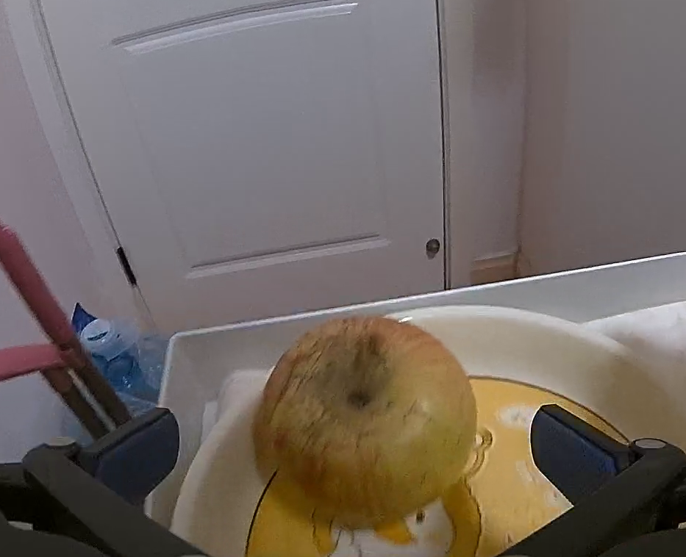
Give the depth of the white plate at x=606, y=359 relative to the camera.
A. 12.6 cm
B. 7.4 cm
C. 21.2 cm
C.
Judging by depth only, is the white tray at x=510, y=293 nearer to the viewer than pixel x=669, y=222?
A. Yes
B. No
A.
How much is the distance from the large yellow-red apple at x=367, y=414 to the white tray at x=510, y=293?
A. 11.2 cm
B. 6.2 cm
A.
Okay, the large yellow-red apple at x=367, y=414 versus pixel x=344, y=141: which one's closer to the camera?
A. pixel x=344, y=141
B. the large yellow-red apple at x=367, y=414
B.
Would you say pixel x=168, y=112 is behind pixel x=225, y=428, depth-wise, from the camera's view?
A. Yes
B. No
A.
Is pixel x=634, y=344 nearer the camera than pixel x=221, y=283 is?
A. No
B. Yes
B.
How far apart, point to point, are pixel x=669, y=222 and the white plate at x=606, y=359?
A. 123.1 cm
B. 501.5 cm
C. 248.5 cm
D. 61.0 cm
D.
